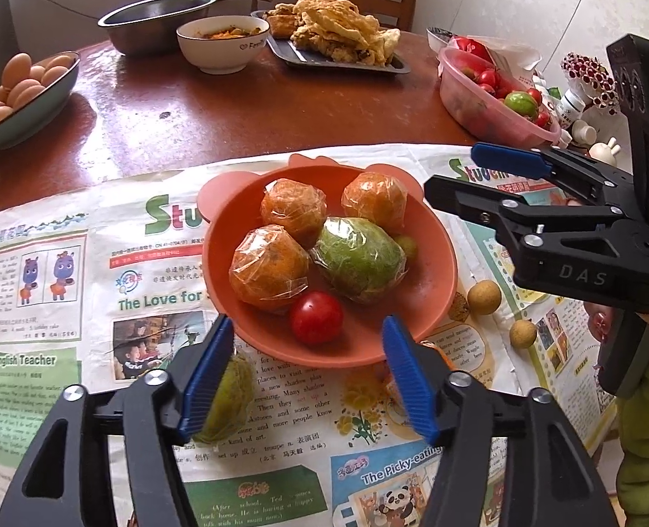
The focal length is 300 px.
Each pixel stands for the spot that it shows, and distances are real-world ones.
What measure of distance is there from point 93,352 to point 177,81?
30.9 centimetres

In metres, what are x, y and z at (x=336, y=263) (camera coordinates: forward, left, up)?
(0.160, -0.007, 0.000)

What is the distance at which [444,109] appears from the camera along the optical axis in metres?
0.355

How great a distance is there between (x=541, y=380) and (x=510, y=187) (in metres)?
0.216

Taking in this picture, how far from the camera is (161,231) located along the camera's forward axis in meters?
0.175

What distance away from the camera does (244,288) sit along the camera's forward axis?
145mm

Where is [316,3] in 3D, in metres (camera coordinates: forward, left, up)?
(0.306, 0.005, 0.370)

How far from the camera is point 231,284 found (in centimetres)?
15.1

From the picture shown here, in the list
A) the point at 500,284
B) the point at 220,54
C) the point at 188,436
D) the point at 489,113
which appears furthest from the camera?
the point at 489,113

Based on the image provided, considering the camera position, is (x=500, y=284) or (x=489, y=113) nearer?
(x=500, y=284)

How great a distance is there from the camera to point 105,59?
0.955 feet

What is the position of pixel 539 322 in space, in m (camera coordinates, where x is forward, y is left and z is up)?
(0.213, -0.194, -0.055)

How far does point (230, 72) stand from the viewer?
29.5cm

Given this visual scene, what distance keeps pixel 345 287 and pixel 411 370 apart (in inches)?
3.18

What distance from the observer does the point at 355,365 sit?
14.2 centimetres

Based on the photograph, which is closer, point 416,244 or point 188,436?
point 188,436

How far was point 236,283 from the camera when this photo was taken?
147mm

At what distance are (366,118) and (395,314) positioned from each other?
220 millimetres

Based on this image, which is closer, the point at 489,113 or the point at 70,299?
the point at 70,299

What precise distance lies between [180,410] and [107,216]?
17.3 cm

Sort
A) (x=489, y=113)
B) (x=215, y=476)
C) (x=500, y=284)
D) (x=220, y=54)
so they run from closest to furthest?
1. (x=215, y=476)
2. (x=500, y=284)
3. (x=220, y=54)
4. (x=489, y=113)

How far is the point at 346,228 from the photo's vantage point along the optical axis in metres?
0.163

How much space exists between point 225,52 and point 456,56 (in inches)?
13.56
